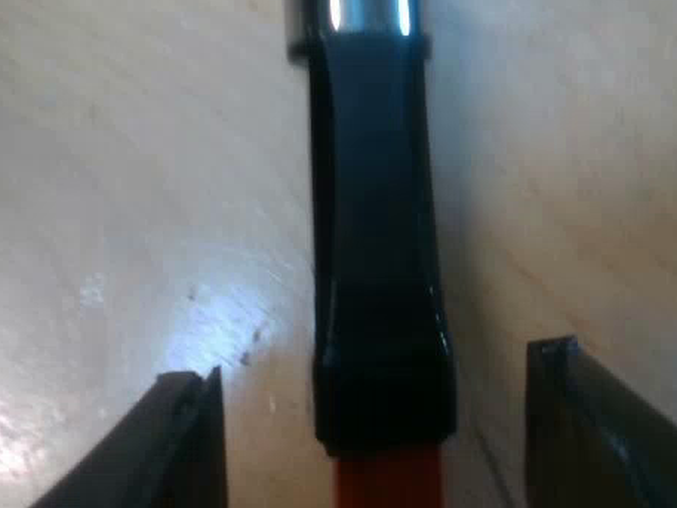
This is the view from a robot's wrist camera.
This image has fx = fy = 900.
Edge to edge, the handle near [375, 231] spans 21 mm.
The handle near [375, 231] is at a depth of 156 mm.
Measured along its longest side, the handle near [375, 231] is about 70 mm.
